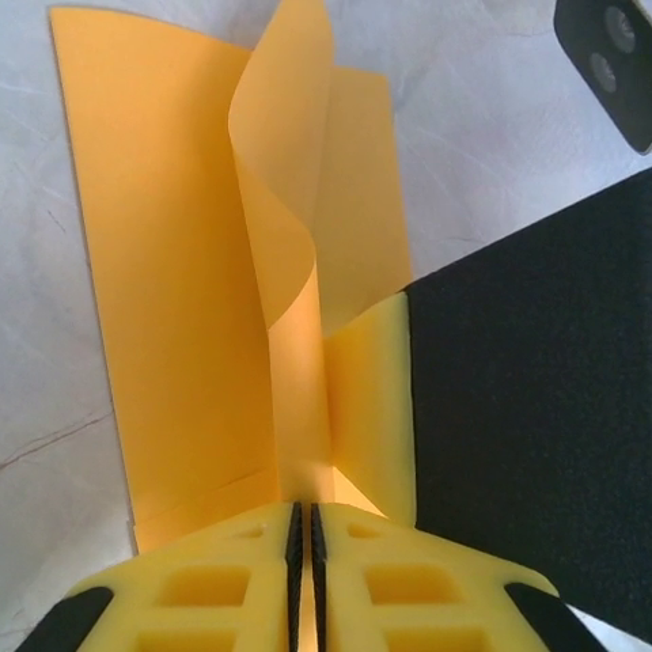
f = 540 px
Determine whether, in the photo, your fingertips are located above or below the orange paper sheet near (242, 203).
The fingertips appear below the orange paper sheet near (242, 203) in the photo.

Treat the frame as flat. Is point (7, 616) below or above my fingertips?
Point (7, 616) appears below the fingertips in the frame.

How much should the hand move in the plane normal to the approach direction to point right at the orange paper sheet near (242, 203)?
Go 1.4cm left and 4.5cm up.

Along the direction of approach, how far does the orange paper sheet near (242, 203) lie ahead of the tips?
Looks like 5.3cm.

